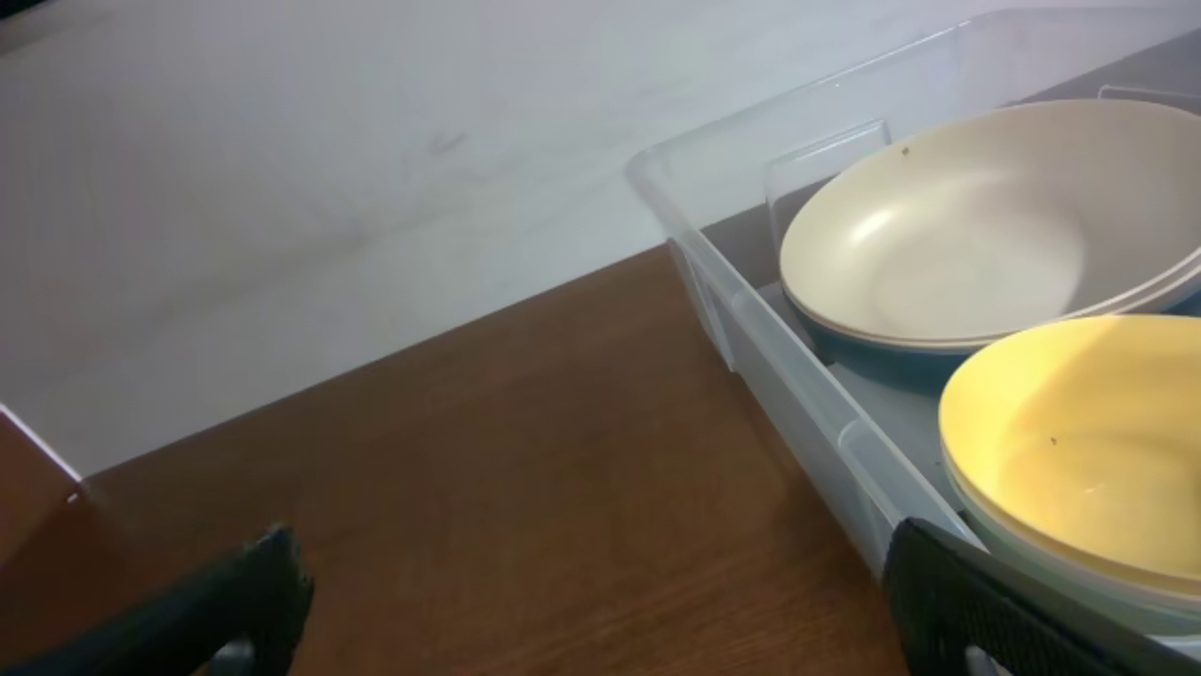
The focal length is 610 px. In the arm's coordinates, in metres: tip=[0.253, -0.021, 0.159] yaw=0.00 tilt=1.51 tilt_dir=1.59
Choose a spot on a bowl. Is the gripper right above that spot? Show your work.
Bowl: pixel (1070, 406)
Spot straight below the gripper: below the image
Offset right in the image ≈ 0.158 m
Offset up in the image ≈ 0.135 m
Image right, in the arm's axes = (cos(yaw), sin(yaw)) = (cos(0.00), sin(0.00)) = (1.000, 0.000)
Image up, in the arm's axes = (-sin(yaw), cos(yaw)) = (0.000, 1.000)
Move = offset right * image right + offset up * image up = 0.158 * (1.000, 0.000) + 0.135 * (0.000, 1.000) = (0.158, 0.135) m
New position = tip + move = (0.253, -0.021) + (0.158, 0.135) = (0.411, 0.114) m
Distance to move = sqrt(0.158^2 + 0.135^2) = 0.208 m
Lined up (within 0.02 m)? 0.208 >= 0.02, so no
